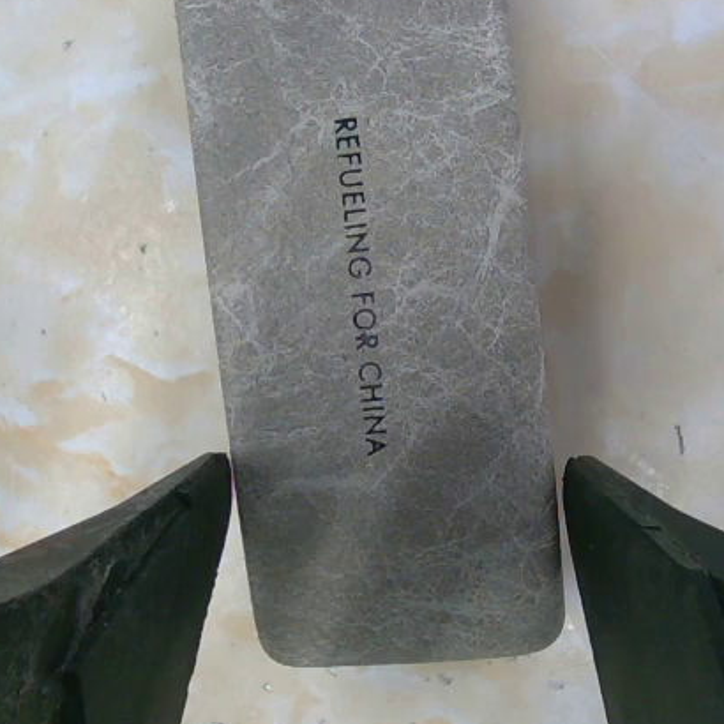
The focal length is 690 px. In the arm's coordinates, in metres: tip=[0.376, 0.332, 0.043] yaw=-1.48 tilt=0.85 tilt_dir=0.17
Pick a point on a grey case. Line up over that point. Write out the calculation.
Grey case: at (350, 67)
Going straight down, the gripper lands at: (397, 468)
Error right in the picture: about -0.008 m
Error up in the picture: about 0.080 m
Picture right, in the arm's axes = (cos(yaw), sin(yaw)) = (cos(-1.48), sin(-1.48)) = (0.091, -0.996)
Picture up, in the arm's axes = (-sin(yaw), cos(yaw)) = (0.996, 0.091)
Move = error right * picture right + error up * picture up = -0.008 * (0.091, -0.996) + 0.080 * (0.996, 0.091) = (0.079, 0.015) m
Goal = tip + move = (0.376, 0.332) + (0.079, 0.015) = (0.455, 0.347) m
Distance to move = sqrt(0.079^2 + 0.015^2) = 0.080 m
Lined up to begin with (within 0.02 m)? 0.080 >= 0.02, so no
